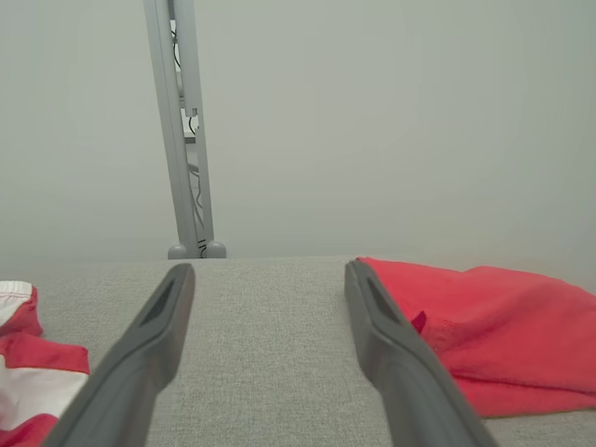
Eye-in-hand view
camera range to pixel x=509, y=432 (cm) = 22.6
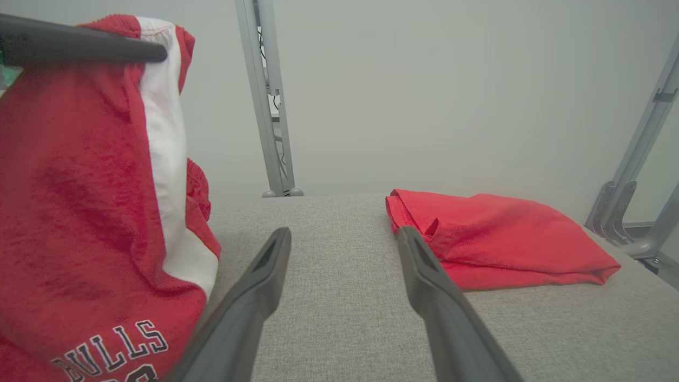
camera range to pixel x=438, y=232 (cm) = 22.4
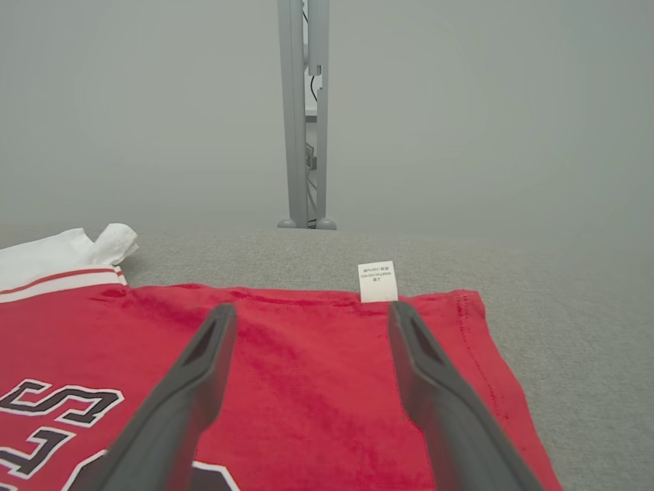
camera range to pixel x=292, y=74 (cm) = 63.0
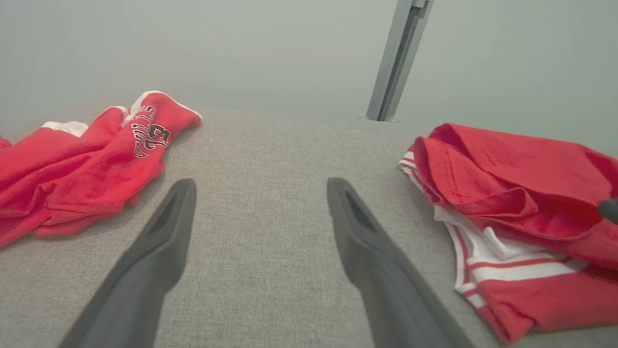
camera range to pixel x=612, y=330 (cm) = 23.4
